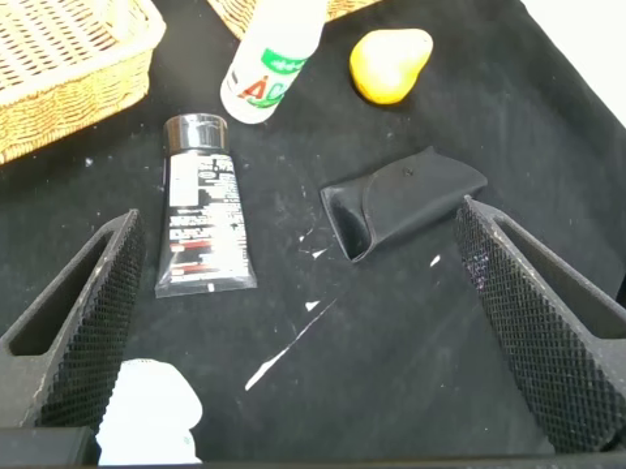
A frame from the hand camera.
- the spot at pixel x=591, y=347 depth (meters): 0.083
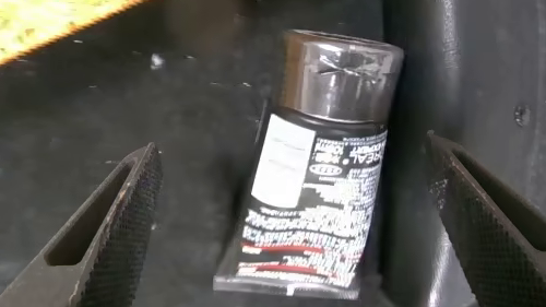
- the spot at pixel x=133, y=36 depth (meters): 0.155
